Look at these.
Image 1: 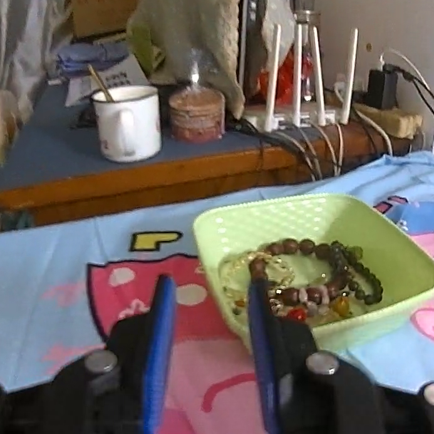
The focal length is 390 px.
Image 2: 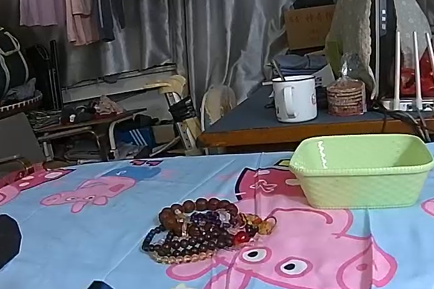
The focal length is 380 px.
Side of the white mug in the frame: right.
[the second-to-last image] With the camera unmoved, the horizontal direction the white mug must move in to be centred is right.
